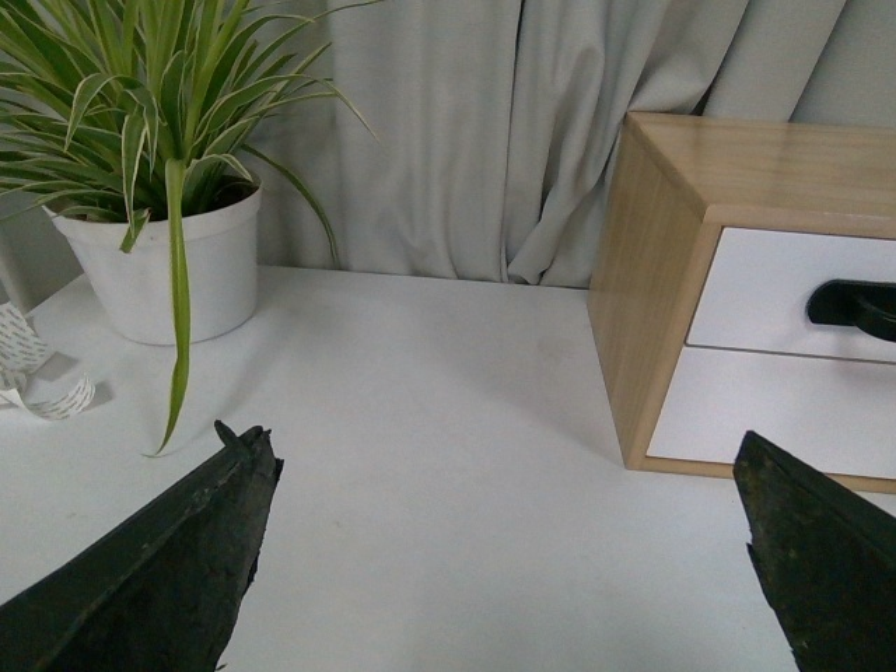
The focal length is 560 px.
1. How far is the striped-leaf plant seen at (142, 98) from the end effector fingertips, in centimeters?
34.3
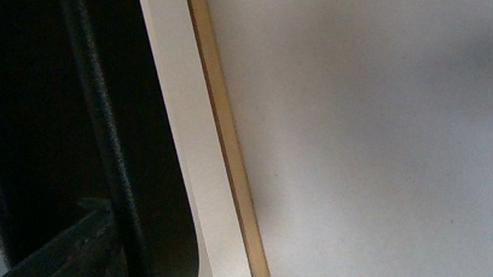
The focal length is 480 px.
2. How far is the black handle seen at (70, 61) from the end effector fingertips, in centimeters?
6.1
